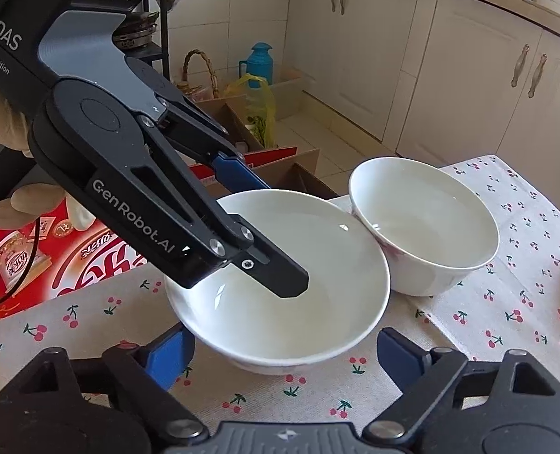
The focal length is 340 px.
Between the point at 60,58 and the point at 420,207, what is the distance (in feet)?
0.813

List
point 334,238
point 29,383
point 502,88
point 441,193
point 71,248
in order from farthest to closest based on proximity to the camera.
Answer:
point 502,88 > point 71,248 > point 441,193 > point 334,238 > point 29,383

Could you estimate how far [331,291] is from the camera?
0.190 m

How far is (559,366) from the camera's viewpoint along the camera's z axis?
18.1cm

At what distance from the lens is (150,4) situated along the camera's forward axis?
1154 mm

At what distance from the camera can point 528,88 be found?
0.714 metres

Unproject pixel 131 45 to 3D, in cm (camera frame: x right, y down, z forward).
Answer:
(-56.7, -70.4, 109.1)

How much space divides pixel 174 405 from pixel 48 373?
0.039m

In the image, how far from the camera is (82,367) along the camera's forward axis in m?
0.078

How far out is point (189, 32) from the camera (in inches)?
52.92

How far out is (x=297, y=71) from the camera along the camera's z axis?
160.8 centimetres

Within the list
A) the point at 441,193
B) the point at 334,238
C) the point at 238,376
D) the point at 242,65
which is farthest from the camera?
the point at 242,65

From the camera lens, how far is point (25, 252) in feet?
1.286

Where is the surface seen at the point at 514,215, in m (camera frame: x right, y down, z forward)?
(0.253, -0.017, 0.308)

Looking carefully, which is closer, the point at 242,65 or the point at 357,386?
the point at 357,386

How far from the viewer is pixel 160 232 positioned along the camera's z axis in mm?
101

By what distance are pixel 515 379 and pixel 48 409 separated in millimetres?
113

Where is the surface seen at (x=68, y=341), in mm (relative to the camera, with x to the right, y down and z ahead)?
(-131, 68, 173)

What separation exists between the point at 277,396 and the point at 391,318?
90mm

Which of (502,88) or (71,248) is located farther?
(502,88)

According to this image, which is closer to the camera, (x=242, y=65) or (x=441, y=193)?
(x=441, y=193)

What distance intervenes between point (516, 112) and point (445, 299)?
88.5 cm

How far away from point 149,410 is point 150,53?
51.61 inches
